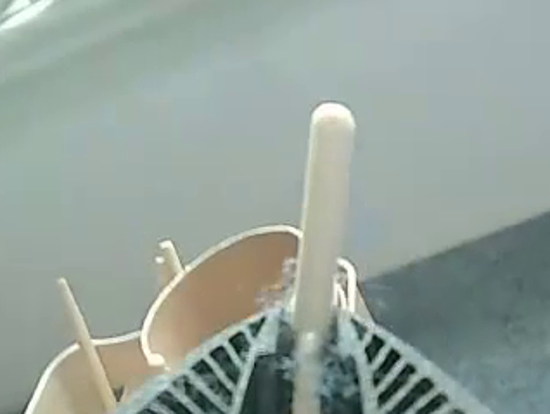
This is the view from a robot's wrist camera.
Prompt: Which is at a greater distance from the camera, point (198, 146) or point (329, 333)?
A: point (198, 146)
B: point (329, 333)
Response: A

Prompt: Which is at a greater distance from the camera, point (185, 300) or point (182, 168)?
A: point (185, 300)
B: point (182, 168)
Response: B

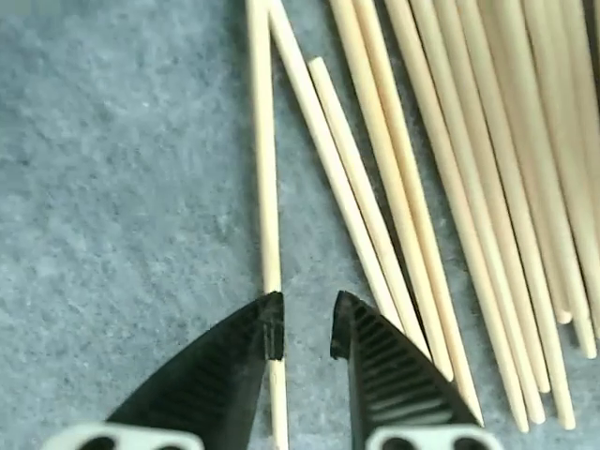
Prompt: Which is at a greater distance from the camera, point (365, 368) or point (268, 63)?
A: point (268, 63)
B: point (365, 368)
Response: A

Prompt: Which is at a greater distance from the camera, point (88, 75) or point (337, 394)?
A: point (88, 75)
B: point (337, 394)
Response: B

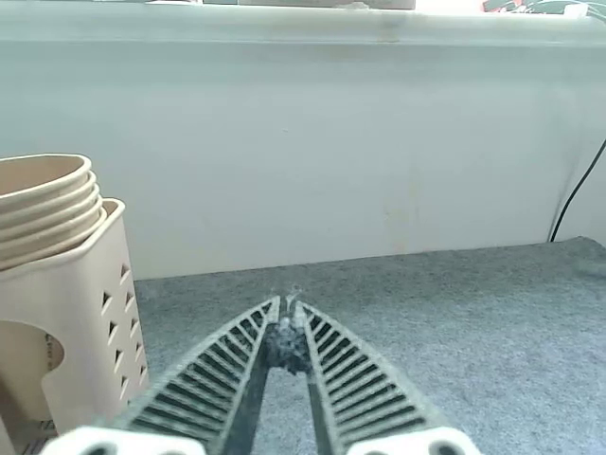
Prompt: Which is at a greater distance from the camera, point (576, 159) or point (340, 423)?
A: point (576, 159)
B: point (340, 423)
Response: A

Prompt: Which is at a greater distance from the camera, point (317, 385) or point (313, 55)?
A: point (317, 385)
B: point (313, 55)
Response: B

